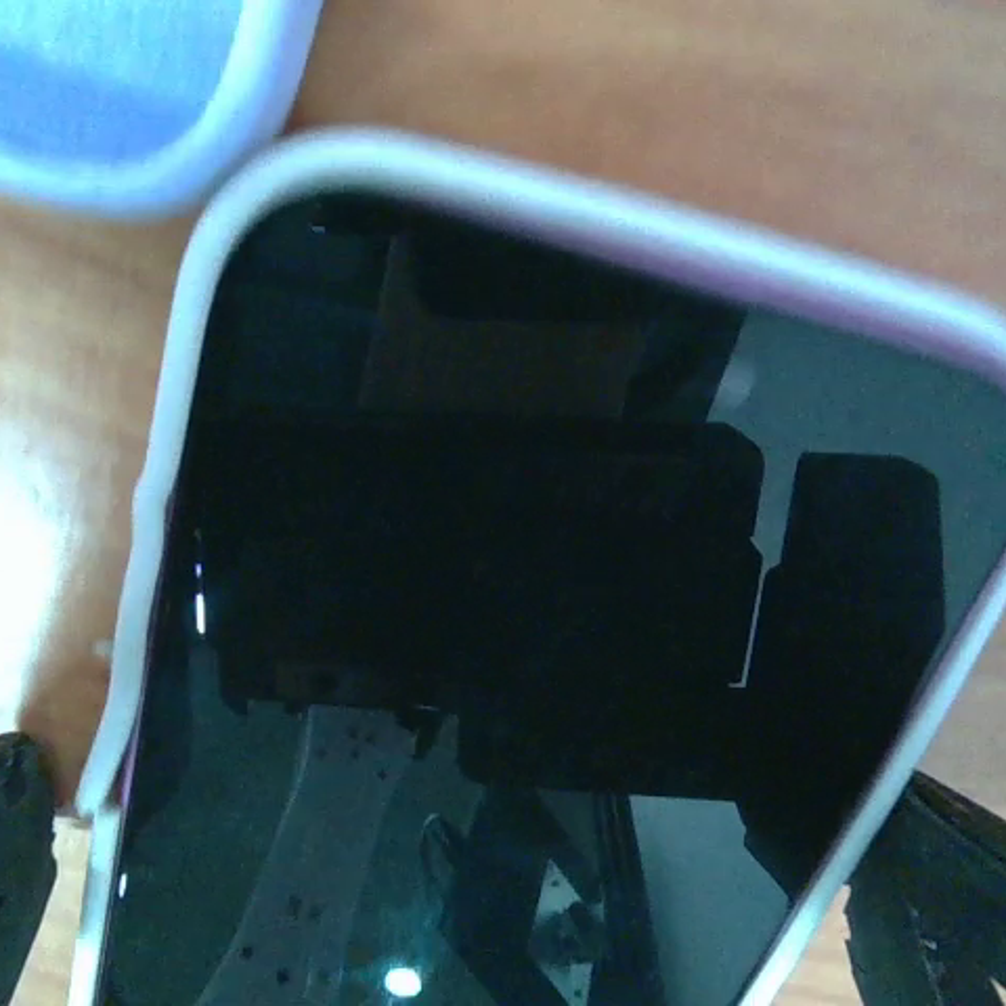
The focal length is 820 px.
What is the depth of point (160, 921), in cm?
9.8
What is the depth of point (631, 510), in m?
0.081
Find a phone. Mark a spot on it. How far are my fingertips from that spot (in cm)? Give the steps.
Where the fingertips would meet: at (452, 778), depth ≈ 9.6 cm
Phone: at (587, 533), depth ≈ 8.2 cm
Forward = object depth − fingertip depth = 8.2 − 9.6 = -1.4 cm
Right of the fingertips ≈ 1.3 cm
Down from the fingertips ≈ -2.9 cm
Straight-line distance = √(forward² + right² + down²) = √((-1.4)² + 1.3² + (-2.9)²) = 3.5 cm
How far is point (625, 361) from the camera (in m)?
0.076
